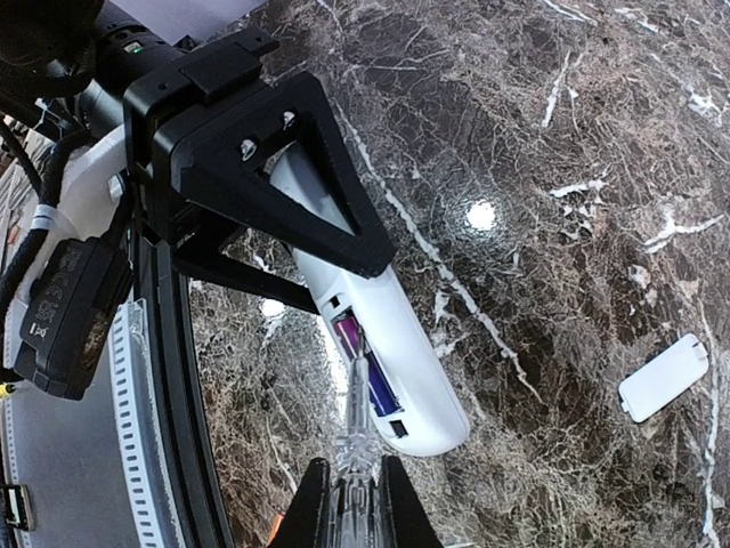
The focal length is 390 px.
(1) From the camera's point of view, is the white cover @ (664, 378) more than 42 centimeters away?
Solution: no
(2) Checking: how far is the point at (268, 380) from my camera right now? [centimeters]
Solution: That's 27.4 centimeters.
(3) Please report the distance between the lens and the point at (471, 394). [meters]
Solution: The depth is 0.220 meters.
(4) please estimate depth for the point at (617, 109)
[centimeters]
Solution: Somewhere near 22.4 centimeters.
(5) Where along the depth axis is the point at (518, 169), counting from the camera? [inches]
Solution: The camera is 9.6 inches from the point at (518, 169).
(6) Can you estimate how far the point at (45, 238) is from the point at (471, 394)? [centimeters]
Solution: Approximately 22.4 centimeters.
